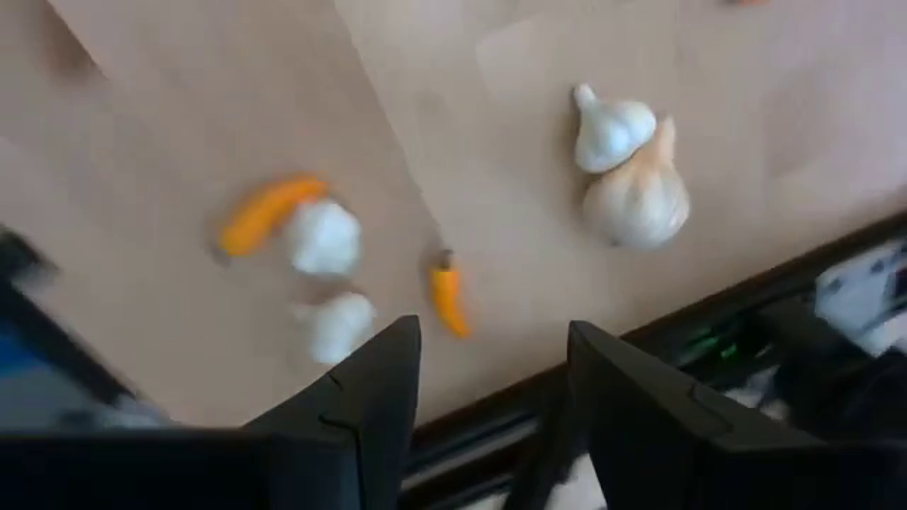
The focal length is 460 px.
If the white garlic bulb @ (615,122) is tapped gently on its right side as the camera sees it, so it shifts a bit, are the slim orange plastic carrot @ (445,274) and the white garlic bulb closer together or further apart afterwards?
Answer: Closer together
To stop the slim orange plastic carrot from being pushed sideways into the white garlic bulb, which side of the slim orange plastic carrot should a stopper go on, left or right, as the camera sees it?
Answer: Right
